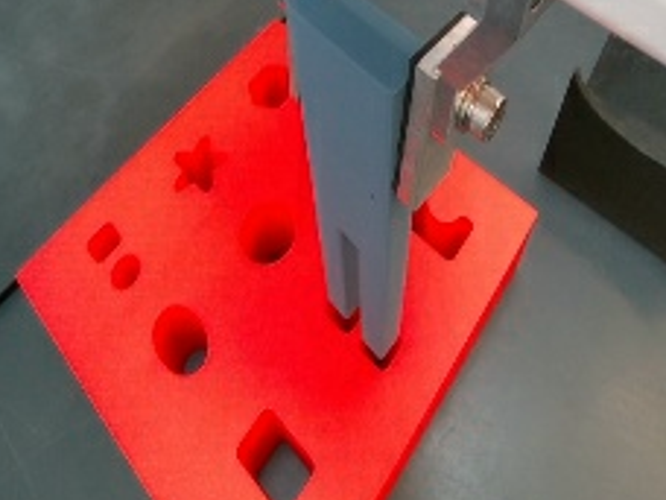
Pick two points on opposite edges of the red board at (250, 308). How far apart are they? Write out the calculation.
Physical span: about 23.1 cm
Endpoints: (97, 197), (420, 432)
Span in pixels = sqrt((420 - 97)^2 + (432 - 197)^2) = 399 px
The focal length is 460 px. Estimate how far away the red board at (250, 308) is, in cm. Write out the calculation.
Depth = focal length * physical span / span in pixels = 460 * 23.1 / 399 = 26.6 cm
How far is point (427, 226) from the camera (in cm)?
29.0
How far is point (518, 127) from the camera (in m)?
0.366
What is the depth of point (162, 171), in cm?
30.8
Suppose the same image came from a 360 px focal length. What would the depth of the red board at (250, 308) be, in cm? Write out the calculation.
Depth = focal length * physical span / span in pixels = 360 * 23.1 / 399 = 20.8 cm
